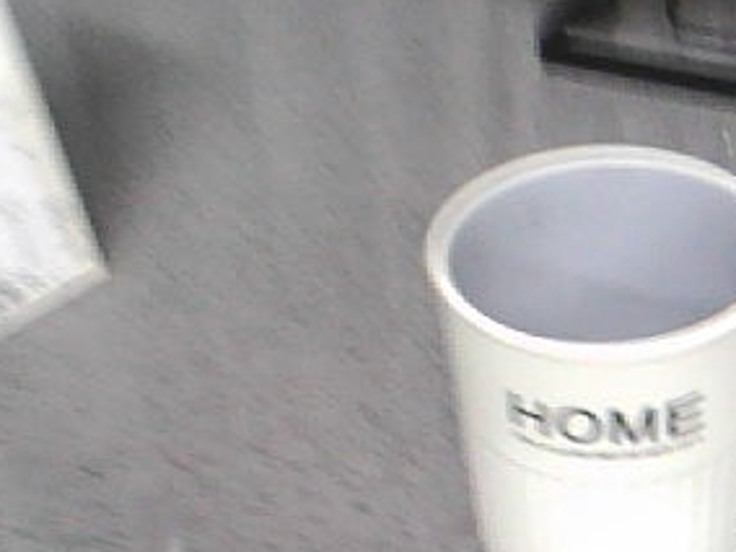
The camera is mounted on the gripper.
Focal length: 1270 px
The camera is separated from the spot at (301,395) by 42.9 cm.
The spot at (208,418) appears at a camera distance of 42.5 cm.
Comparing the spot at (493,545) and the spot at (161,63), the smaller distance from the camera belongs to the spot at (493,545).
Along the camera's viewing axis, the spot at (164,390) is 44.3 cm out.
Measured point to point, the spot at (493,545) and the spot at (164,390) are 14.7 cm apart.
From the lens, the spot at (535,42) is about 61.1 cm away.
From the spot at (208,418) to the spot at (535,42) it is 27.7 cm.
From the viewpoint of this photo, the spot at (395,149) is 55.4 cm away.
